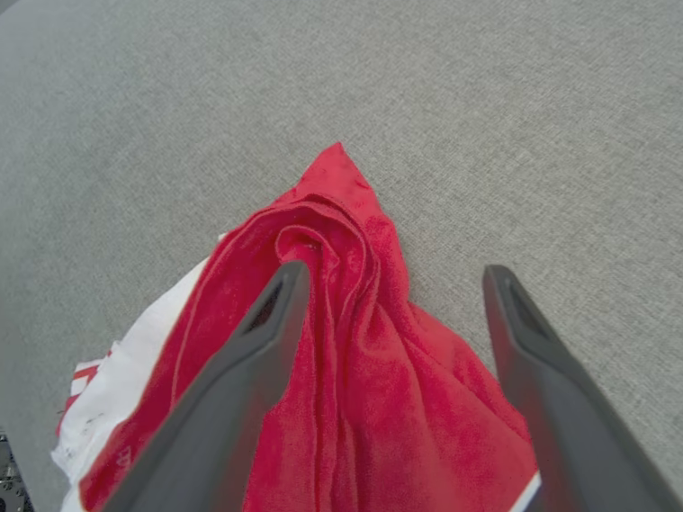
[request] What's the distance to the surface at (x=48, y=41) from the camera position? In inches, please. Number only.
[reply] 15.2
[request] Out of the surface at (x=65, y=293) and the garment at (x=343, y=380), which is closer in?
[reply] garment at (x=343, y=380)
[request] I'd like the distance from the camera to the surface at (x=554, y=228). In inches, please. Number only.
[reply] 7.3
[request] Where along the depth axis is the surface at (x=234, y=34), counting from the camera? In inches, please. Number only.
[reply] 12.1
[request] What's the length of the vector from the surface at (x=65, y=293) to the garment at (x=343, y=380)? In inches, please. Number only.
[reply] 8.0
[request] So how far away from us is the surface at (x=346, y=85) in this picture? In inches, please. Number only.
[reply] 10.0
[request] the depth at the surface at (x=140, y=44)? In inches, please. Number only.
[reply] 13.3
